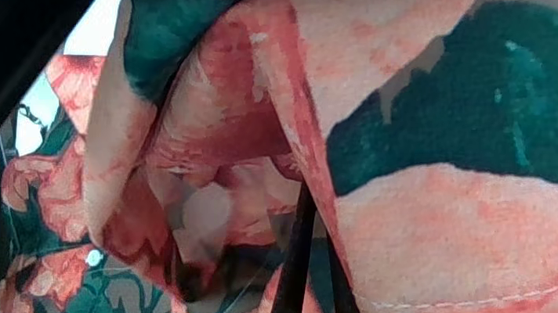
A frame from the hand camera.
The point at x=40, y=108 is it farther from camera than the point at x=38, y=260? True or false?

true

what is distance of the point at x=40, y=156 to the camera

0.452 m

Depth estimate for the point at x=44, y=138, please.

0.468 m

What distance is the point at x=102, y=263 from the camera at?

0.363 m

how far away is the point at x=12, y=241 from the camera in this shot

0.414 m

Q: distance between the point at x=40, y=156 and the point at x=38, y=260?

0.104 m

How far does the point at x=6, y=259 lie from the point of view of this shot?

0.407 m

